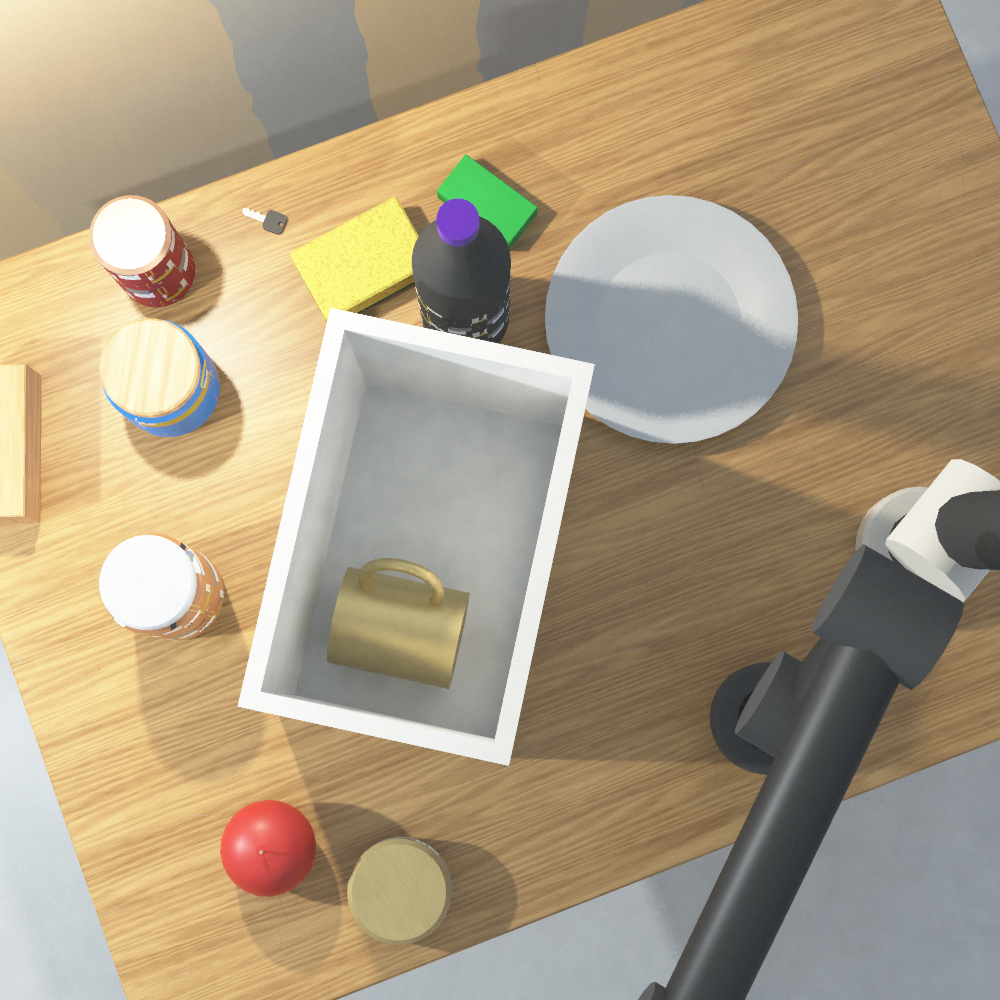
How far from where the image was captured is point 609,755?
1.49 m

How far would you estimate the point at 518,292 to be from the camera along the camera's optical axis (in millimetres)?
1535

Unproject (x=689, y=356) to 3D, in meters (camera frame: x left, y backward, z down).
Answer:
(-0.164, -1.525, -0.124)

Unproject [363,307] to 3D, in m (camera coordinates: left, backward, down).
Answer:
(0.117, -1.520, -0.166)

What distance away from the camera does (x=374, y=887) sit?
1.44 m

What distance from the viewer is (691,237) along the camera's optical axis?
1532mm

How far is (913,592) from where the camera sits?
1181mm

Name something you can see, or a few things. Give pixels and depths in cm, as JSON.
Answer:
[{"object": "jar", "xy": [159, 377], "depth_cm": 142.6}]

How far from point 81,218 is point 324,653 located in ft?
1.92

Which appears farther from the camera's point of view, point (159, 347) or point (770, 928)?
point (159, 347)

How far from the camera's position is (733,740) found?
1.45 m

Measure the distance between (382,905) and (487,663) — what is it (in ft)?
0.71

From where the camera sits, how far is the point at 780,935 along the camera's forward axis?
6.838 feet

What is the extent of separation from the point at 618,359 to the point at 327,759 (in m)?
0.42

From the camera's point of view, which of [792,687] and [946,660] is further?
[946,660]

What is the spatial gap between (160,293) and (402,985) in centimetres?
96.5

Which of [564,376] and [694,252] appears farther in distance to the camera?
[694,252]

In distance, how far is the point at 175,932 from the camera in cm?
146.9
